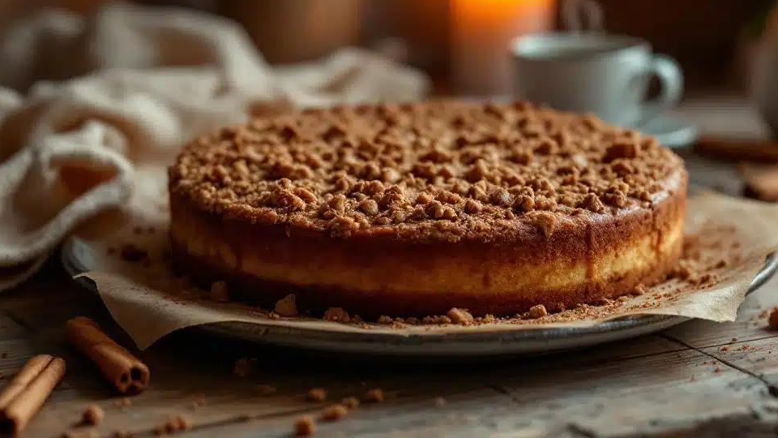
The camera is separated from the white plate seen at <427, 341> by 804mm.
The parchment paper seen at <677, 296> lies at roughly 874mm from the camera.
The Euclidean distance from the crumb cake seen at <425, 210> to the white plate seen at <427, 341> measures 72mm.
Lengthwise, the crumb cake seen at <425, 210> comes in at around 229mm.
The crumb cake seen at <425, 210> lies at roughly 854mm from the camera.
